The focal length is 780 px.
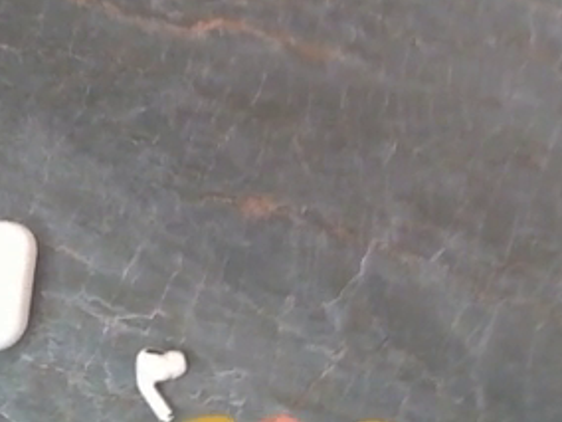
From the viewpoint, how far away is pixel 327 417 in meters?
0.361

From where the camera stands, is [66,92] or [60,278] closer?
[60,278]

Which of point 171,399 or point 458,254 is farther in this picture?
point 458,254

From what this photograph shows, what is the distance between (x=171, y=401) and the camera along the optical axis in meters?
0.357

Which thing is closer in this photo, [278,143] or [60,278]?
[60,278]

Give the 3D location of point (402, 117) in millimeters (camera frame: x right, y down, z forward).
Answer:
(67, -52, 425)

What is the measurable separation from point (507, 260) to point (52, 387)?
23.0 centimetres

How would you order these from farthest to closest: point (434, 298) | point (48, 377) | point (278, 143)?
point (278, 143)
point (434, 298)
point (48, 377)

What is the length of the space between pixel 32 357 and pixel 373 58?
240mm

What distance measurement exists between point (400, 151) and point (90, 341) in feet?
0.613

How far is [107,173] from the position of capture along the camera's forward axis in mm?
396

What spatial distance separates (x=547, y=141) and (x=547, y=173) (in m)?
0.020

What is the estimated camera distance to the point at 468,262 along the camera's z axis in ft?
1.301

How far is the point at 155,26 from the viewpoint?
433mm

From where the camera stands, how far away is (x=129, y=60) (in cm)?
42.3

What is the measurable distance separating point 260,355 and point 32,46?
208 mm

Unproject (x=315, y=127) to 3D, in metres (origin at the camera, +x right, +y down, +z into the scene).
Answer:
(0.019, -0.045, 0.418)

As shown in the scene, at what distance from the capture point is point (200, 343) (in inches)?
14.49

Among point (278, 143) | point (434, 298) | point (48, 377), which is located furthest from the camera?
point (278, 143)

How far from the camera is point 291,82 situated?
1.403 feet

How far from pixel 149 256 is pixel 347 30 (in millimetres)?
175

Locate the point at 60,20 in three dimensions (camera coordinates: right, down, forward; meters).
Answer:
(-0.123, -0.106, 0.428)

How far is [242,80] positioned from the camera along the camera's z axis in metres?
0.424
